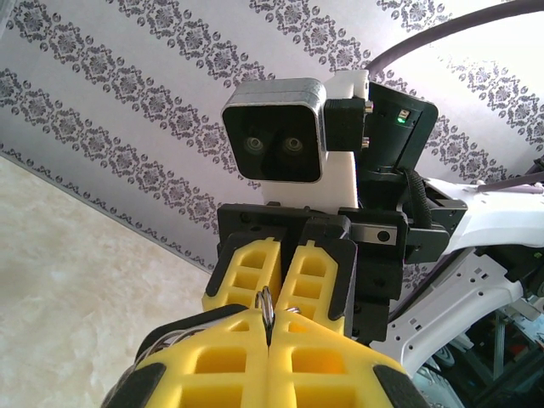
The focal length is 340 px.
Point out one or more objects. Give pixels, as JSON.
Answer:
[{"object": "keyring", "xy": [267, 308]}]

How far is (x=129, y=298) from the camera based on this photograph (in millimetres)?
472

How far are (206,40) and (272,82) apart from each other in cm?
51.3

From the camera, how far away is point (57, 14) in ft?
1.861

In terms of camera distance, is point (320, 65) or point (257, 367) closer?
point (257, 367)

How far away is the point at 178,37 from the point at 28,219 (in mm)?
386

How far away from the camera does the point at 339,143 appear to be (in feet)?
0.486

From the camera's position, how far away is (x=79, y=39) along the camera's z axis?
1.908 ft

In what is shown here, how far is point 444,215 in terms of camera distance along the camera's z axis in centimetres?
26.7

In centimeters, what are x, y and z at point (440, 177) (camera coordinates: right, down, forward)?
(37.1, -6.3, 70.7)

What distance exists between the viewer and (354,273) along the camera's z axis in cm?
13.9

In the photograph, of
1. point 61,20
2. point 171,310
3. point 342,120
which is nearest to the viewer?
point 342,120

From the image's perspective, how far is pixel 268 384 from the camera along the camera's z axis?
0.059 m

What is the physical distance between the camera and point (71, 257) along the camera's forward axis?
1.542ft

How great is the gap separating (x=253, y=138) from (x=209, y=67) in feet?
1.687

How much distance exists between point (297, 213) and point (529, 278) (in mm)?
379

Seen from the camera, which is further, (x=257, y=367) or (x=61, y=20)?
(x=61, y=20)

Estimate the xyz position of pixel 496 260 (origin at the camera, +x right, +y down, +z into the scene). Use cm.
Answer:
(29.1, 6.8, 41.8)
